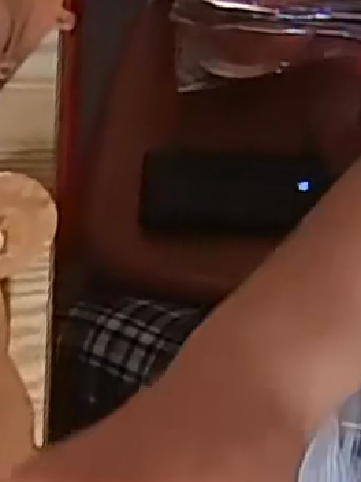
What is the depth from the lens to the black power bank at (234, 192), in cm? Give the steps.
Edge pixels: (140, 179), (329, 186)
Real span across the line of sight ≈ 16.2 cm
Span in the image = sqrt((329 - 140)^2 + (186 - 179)^2) = 189 px
Focal length ≈ 900 px
Depth = focal length * real span / span in the image = 900 * 16.2 / 189 = 77.1 cm
